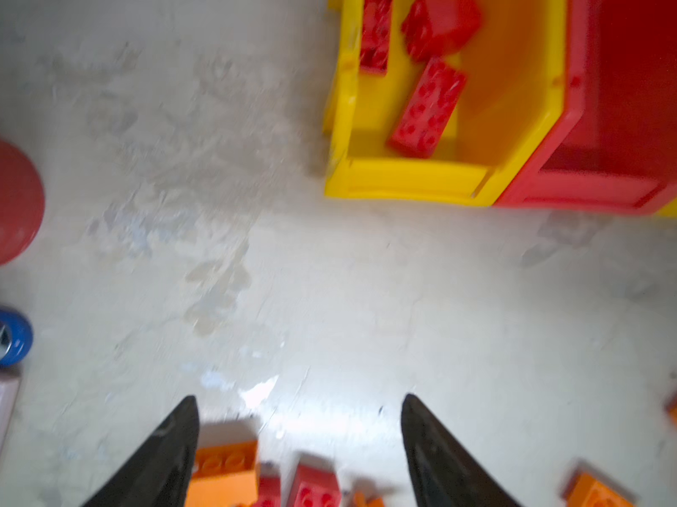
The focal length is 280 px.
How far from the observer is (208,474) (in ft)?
0.602

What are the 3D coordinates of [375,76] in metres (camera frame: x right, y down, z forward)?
(0.027, -0.131, 0.225)

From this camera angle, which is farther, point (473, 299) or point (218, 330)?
point (473, 299)

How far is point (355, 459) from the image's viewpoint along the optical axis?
229mm

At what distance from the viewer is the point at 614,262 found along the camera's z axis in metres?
0.272

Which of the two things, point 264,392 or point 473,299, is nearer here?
point 264,392

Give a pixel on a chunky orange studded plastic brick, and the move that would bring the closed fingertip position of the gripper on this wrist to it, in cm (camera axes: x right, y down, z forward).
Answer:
(223,466), offset (-6.9, 9.2, 9.8)

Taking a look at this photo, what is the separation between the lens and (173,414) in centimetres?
7.3

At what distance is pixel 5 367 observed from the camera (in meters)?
0.175

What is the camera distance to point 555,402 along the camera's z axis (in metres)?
0.263

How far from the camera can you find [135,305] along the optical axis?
0.634ft

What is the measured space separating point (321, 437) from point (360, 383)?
48mm

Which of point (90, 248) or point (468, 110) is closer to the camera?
point (90, 248)

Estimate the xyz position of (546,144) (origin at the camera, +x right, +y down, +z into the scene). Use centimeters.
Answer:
(11.6, -5.9, 17.8)

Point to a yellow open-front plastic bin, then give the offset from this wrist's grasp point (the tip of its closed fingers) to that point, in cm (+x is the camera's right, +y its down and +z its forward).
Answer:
(405, 183), offset (5.5, -9.1, 9.8)

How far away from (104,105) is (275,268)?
0.559 feet

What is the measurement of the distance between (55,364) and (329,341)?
0.661ft

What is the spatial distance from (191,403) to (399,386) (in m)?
0.186

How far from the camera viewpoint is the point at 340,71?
0.146 m
